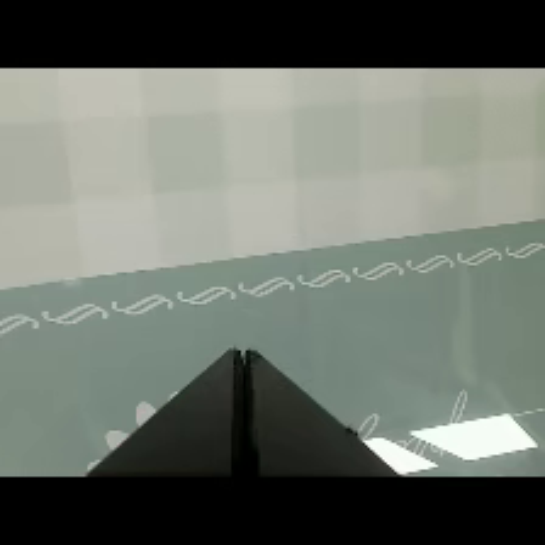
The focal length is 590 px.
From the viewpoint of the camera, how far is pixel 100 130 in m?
0.285

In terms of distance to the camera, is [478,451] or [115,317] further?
[478,451]

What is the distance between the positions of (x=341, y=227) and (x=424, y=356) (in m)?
0.103

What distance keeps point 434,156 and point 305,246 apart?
0.308 ft

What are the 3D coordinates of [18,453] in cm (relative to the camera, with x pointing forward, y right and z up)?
(30.6, -12.3, -9.0)

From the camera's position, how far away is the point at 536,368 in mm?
396

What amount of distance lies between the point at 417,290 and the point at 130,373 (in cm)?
17.7

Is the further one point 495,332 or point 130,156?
point 495,332

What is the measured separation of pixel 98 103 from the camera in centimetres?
28.3

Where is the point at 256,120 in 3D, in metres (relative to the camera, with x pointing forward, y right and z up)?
(0.307, 0.001, 0.085)

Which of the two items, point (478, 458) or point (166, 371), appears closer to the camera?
point (166, 371)

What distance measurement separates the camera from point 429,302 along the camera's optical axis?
1.184 feet

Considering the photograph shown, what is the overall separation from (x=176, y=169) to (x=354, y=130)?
0.102 m

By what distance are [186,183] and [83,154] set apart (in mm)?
52

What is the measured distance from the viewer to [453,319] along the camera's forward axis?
369mm

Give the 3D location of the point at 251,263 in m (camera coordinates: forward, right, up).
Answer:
(0.322, -0.001, 0.010)

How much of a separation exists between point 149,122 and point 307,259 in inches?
4.46

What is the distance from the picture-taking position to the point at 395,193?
339 millimetres

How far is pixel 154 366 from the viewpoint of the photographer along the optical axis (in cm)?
31.8

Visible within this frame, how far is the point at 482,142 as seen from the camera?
34.8 cm

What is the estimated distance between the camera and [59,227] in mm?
289
